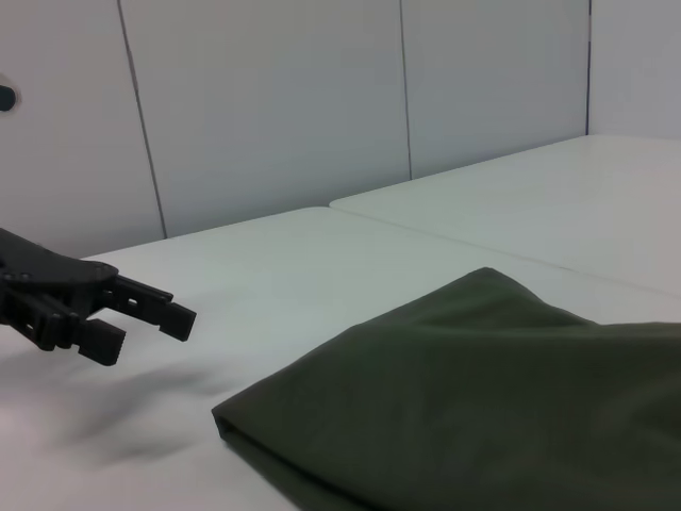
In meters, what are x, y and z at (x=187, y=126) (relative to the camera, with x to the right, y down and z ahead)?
(-0.208, -0.170, 0.845)

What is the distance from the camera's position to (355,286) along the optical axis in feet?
1.94

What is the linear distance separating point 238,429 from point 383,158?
2.301 ft

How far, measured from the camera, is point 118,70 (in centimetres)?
78.6

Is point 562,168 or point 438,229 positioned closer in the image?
point 438,229

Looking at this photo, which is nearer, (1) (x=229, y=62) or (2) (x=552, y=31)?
(1) (x=229, y=62)

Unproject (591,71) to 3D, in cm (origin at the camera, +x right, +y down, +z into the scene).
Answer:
(44.2, -33.5, 118.0)

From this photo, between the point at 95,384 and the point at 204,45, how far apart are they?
0.52 meters

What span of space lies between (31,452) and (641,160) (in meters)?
0.90

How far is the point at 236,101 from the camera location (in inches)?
34.25

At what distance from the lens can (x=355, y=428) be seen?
1.185ft

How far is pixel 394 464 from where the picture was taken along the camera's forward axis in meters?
0.33

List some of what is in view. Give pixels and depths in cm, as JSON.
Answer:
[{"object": "folded shirt", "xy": [478, 393], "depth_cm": 38.6}]

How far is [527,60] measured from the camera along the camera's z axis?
1108 mm

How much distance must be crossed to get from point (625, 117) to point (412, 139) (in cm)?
40.5

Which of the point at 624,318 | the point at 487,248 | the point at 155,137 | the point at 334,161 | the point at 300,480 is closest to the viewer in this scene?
the point at 300,480

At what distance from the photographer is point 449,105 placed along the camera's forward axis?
105.3 centimetres

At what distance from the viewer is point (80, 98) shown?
77.3cm
